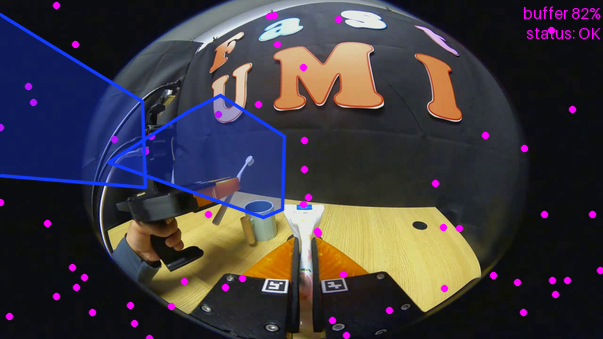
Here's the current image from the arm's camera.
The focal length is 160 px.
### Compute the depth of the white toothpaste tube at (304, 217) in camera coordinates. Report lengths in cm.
about 16.3 cm

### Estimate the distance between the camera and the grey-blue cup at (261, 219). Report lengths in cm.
about 32.0 cm

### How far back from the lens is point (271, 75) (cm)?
about 43.1 cm

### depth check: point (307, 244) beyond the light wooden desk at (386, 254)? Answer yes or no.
no

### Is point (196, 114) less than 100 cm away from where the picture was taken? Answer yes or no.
yes

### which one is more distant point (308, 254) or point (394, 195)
point (394, 195)

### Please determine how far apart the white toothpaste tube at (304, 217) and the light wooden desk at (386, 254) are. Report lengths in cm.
about 26.4 cm

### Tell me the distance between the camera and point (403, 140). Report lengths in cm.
about 37.0 cm

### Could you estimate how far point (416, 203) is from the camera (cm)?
about 43.5 cm

